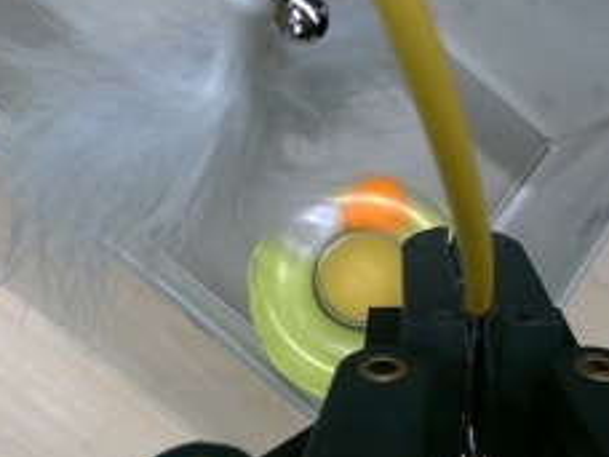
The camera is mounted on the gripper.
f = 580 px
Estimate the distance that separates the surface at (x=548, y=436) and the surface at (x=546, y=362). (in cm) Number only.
1.0
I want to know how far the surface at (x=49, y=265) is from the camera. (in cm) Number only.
44.3
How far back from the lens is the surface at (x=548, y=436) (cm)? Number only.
7.2
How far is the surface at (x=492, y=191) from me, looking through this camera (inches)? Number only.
17.6
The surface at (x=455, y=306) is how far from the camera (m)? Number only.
0.085
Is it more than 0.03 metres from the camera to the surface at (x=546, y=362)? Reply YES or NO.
YES
